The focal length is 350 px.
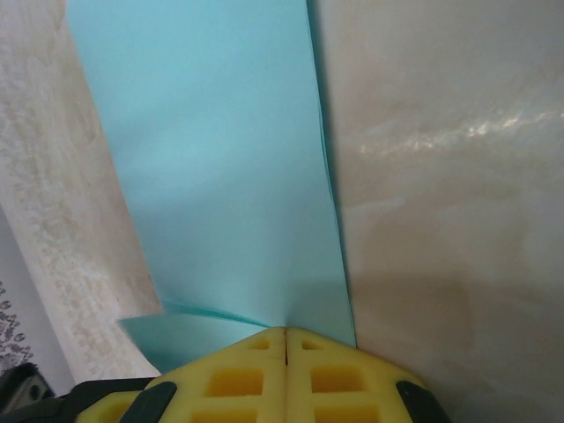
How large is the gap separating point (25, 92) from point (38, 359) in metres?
0.539

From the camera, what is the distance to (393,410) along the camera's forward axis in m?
0.056

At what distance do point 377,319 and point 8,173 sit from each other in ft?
1.400

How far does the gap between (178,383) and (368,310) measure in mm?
40

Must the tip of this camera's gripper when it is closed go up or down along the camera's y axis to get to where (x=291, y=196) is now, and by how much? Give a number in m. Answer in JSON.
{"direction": "up", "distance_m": 0.039}

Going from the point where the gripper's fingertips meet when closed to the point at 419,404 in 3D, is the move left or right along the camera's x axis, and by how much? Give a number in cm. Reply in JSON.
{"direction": "right", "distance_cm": 2.2}

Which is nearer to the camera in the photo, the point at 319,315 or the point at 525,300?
the point at 525,300

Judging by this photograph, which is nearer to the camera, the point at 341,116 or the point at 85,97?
the point at 341,116

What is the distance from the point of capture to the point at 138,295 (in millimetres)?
177

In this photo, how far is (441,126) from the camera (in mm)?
50

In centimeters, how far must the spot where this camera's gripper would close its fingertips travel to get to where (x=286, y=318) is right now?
0.9

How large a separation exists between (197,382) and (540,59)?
7.2 cm

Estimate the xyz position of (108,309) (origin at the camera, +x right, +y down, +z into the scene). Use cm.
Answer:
(-11.8, 6.4, 23.5)

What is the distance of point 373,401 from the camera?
0.191ft

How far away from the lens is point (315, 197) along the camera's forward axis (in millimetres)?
71

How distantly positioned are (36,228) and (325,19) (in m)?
0.389

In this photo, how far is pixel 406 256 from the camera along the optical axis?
61 millimetres

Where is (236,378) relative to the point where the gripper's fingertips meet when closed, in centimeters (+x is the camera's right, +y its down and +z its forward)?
(-1.0, -0.1, -2.2)

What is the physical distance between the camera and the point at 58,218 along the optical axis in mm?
256

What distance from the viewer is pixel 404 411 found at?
0.055m

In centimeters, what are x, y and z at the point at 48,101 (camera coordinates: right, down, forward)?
(-12.4, -6.0, 18.2)

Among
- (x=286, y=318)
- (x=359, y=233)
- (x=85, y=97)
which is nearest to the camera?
(x=359, y=233)

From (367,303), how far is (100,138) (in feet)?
0.431

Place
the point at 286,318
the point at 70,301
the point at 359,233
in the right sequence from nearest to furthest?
1. the point at 359,233
2. the point at 286,318
3. the point at 70,301

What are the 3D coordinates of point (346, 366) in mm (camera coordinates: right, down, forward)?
(13, 31, 70)

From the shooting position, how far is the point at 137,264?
16.4 centimetres
